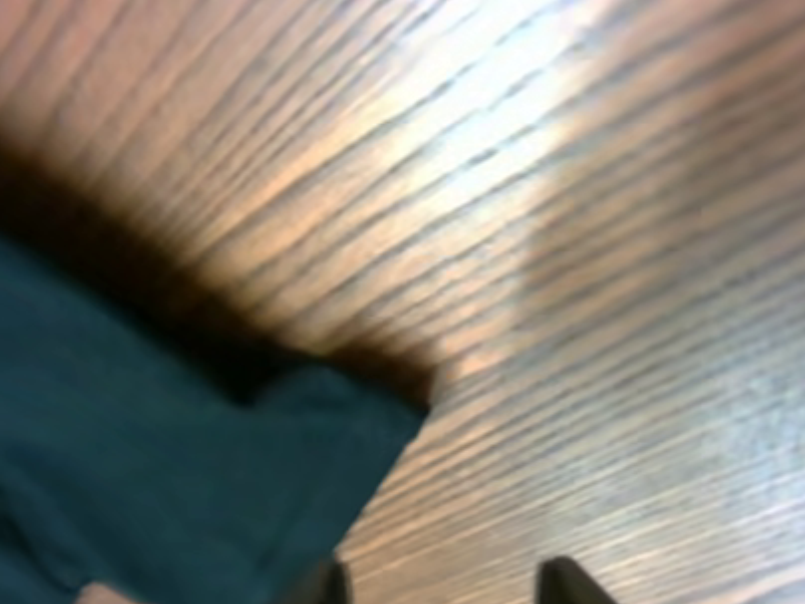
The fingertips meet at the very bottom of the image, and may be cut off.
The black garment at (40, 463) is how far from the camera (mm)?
around 224mm
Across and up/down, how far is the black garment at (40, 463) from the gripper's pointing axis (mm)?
left 140mm and down 57mm
